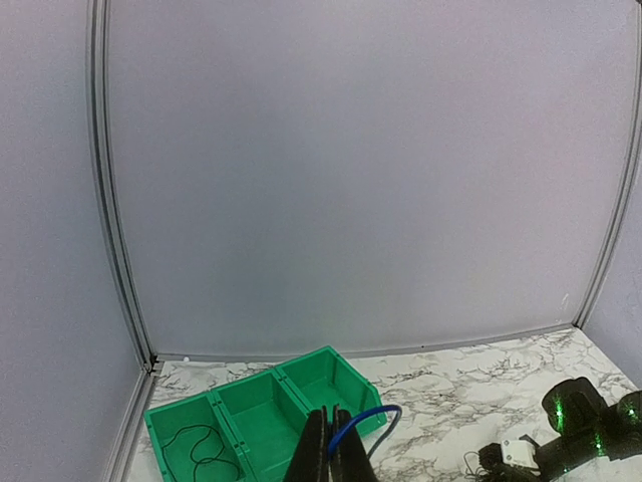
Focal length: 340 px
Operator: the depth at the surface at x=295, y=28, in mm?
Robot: 470 mm
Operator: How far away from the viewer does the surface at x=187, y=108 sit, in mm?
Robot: 503 mm
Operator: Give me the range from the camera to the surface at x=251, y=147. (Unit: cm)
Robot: 54.4 cm
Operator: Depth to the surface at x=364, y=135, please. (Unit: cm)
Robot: 55.7 cm
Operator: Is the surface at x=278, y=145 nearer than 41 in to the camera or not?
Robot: yes
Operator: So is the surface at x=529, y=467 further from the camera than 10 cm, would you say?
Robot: yes
